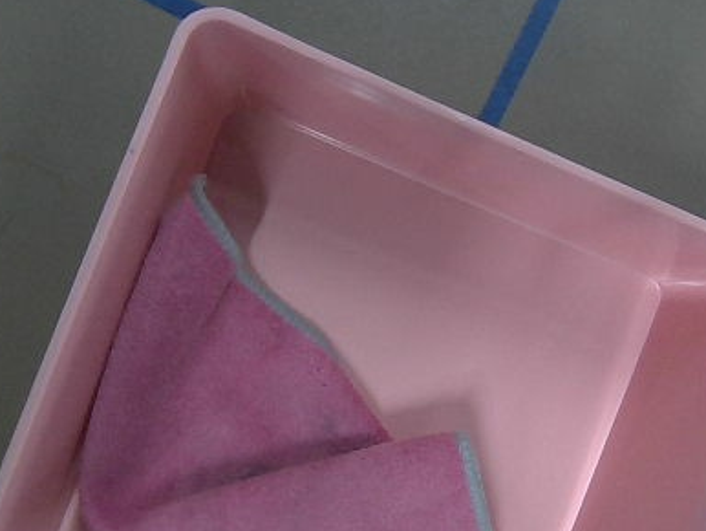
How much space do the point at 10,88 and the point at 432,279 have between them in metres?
0.201

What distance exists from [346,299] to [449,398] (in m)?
0.066

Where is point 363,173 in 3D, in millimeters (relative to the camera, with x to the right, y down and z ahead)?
(5, -42, 387)

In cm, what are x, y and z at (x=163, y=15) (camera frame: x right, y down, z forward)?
(-8.2, -10.9, 38.3)

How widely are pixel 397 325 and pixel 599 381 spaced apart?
101 millimetres

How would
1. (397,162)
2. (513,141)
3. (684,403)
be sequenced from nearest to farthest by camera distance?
(513,141) < (684,403) < (397,162)

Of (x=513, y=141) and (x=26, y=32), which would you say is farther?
(x=26, y=32)

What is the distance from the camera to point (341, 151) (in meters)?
0.386

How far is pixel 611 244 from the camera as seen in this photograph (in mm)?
367

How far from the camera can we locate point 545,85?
1.298 ft

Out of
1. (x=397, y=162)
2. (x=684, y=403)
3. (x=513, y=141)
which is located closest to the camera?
(x=513, y=141)

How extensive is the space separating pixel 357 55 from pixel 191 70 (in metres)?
0.109

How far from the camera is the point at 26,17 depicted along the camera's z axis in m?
0.378

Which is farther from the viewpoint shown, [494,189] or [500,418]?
[500,418]

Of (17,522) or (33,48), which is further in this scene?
(33,48)

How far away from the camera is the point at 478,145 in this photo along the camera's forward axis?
0.998ft

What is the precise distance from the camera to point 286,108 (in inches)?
14.43

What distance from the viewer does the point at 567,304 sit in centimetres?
39.4

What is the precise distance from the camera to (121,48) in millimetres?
381

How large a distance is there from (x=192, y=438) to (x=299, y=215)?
0.358 feet

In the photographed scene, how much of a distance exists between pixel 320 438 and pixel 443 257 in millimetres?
100

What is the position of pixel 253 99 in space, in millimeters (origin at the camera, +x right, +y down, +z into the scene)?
(-42, -70, 369)

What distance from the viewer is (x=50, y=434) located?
1.002 feet
